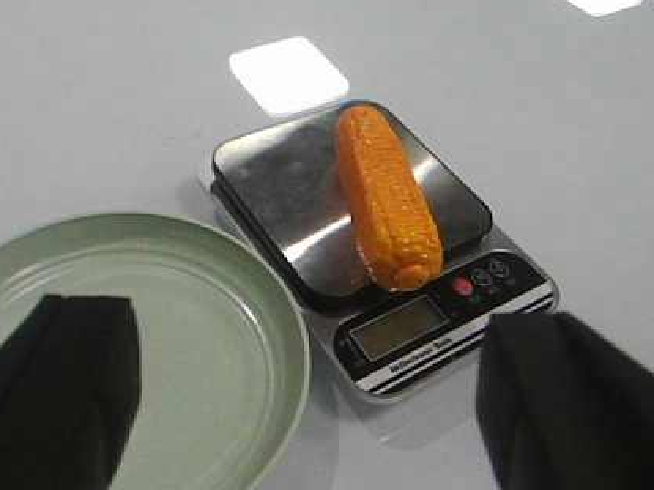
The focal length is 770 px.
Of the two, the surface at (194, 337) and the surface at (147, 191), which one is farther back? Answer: the surface at (147, 191)
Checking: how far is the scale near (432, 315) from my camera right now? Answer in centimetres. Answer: It's about 43.3 centimeters away.
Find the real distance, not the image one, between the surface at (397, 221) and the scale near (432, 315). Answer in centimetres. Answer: ~6.3 centimeters
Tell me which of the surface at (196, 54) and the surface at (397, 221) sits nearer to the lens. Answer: The surface at (397, 221) is the nearer one.
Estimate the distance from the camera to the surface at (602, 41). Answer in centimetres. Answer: Approximately 69.4 centimeters.
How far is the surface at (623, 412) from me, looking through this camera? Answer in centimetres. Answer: About 8.9 centimeters from the camera.
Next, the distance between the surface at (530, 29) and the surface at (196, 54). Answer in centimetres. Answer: Around 30.5 centimeters.
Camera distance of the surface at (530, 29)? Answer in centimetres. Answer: Roughly 69.5 centimeters.
